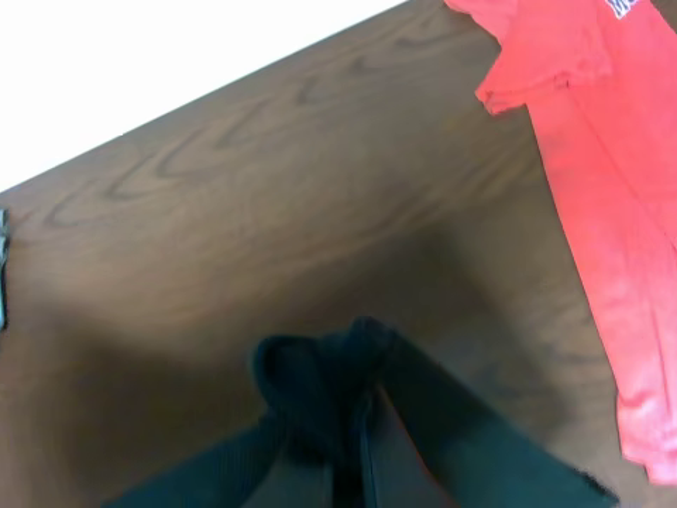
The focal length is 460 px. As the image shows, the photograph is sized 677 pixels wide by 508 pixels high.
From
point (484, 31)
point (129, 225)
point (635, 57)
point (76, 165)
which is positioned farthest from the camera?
point (76, 165)

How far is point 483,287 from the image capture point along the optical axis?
52.2 centimetres

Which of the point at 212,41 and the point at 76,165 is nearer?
the point at 212,41

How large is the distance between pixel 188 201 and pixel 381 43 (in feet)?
1.20

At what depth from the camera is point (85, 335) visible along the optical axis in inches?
25.34

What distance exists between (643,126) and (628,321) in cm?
22.8

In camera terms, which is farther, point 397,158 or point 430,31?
point 430,31

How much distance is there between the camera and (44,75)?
1.979 feet

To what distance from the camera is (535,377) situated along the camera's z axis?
0.48m

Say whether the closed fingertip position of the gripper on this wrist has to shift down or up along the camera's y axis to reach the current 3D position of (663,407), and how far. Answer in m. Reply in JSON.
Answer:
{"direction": "down", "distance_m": 0.115}

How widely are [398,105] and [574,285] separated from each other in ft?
1.06

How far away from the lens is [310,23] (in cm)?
65.3

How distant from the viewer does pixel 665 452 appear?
0.43 metres

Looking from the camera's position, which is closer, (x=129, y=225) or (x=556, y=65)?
(x=556, y=65)

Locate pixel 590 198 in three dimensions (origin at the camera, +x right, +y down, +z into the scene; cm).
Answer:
(28.7, -6.3, 51.5)

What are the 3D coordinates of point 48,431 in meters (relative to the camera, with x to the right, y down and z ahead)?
(-0.387, 0.237, 0.612)

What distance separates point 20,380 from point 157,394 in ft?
0.74

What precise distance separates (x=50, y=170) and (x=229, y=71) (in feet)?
1.15

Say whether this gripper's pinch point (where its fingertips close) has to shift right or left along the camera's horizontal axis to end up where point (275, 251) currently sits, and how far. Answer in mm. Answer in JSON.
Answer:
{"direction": "left", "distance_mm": 84}

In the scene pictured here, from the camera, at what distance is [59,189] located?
742mm

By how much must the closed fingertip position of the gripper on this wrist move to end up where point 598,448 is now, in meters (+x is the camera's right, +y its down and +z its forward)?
(0.256, 0.157, 0.351)

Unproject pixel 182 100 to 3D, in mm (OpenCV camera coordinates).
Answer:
(-243, -239, 714)

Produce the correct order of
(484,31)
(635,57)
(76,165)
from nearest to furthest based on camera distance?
(635,57)
(484,31)
(76,165)

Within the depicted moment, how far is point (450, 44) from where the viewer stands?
2.080 ft

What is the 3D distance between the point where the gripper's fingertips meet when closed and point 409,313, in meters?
0.45

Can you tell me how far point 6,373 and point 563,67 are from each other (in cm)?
86.5

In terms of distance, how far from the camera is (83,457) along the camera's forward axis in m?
0.59
